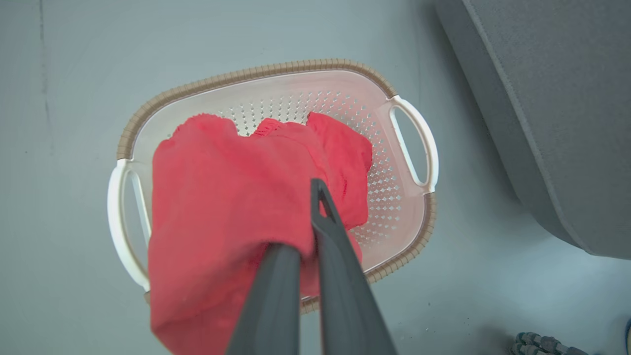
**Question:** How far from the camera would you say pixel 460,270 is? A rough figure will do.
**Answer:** 41 cm or so.

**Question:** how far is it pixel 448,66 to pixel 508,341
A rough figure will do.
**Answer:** roughly 53 cm

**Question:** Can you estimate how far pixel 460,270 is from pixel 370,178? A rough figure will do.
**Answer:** Around 25 cm, point to point.

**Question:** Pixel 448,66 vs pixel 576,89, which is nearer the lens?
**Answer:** I'd say pixel 576,89.

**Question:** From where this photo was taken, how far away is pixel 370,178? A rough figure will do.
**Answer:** Somewhere near 35 cm.

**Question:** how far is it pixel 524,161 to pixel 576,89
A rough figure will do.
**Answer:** Close to 13 cm.

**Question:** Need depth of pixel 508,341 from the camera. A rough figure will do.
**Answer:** Maybe 40 cm.

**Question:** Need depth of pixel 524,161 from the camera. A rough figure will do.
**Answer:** 36 cm from the camera.

